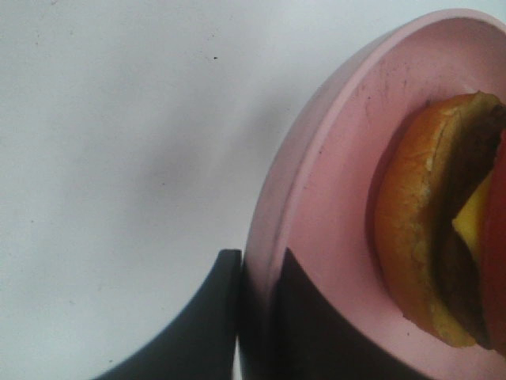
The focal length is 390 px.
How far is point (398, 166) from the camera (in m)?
0.147
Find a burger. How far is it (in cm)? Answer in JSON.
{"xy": [443, 246], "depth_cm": 13.4}
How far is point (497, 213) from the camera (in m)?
0.117
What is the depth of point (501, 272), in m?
0.112
